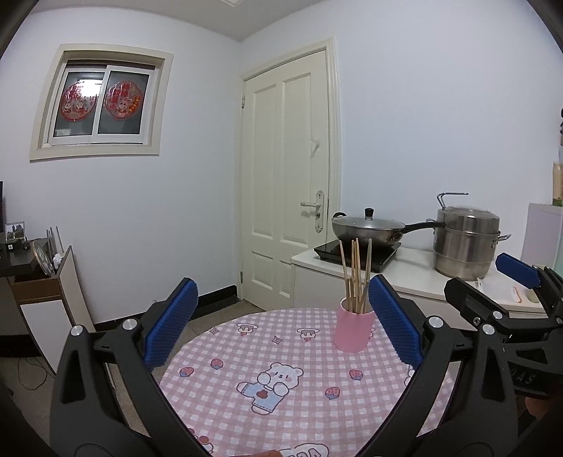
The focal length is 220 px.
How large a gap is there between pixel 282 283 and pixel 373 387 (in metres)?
1.313

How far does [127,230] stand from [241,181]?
0.974m

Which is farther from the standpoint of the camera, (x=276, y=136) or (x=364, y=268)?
(x=276, y=136)

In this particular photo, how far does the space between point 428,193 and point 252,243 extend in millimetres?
1314

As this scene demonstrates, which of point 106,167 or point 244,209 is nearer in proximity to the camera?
point 106,167

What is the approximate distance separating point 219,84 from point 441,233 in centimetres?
190.3

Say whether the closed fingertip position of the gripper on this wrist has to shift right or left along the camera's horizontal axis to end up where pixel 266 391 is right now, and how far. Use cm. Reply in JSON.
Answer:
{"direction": "left", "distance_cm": 3.0}

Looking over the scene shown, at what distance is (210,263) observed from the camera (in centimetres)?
173.2

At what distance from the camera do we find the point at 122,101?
3.590 ft

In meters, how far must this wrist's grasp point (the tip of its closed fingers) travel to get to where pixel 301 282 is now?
0.710

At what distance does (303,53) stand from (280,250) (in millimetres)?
1442

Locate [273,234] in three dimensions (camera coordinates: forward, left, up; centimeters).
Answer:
(157.1, 7.0, -12.9)

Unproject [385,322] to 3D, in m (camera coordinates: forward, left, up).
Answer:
(0.087, -0.049, -0.050)

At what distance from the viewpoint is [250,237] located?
5.728ft

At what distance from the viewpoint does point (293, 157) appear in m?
1.387

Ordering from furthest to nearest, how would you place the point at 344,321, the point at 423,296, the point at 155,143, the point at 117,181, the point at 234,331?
the point at 155,143
the point at 117,181
the point at 423,296
the point at 234,331
the point at 344,321

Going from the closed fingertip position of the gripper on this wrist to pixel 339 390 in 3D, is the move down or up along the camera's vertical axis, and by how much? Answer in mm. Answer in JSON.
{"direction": "down", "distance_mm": 272}

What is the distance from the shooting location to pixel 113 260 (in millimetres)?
1126

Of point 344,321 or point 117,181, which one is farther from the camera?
point 117,181

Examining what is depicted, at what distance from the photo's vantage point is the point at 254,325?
0.496 m

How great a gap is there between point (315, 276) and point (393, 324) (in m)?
0.703

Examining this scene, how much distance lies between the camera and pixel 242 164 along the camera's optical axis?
1721 mm

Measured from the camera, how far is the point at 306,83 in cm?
126.0

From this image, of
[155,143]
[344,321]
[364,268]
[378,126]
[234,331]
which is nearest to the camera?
[344,321]

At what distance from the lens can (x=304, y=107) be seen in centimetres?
128.9

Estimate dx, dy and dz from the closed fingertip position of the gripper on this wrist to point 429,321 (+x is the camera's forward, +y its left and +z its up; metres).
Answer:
(-0.066, -0.058, -0.007)

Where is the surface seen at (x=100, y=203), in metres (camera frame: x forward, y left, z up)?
(1.042, 1.181, 0.084)
